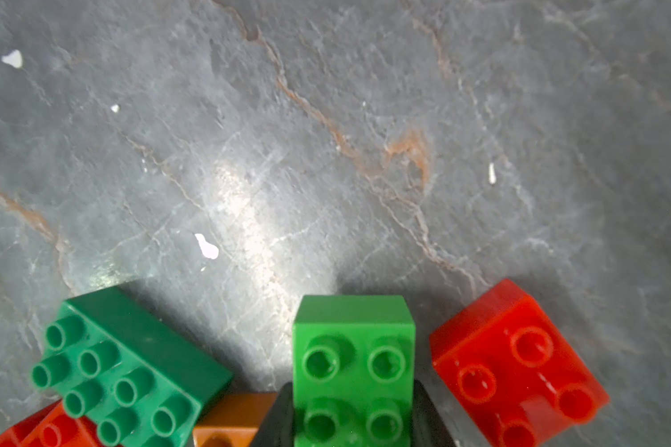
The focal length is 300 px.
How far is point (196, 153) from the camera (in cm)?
11.4
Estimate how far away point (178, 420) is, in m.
0.097
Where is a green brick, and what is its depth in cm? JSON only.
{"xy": [132, 377], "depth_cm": 10.0}
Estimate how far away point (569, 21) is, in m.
0.088
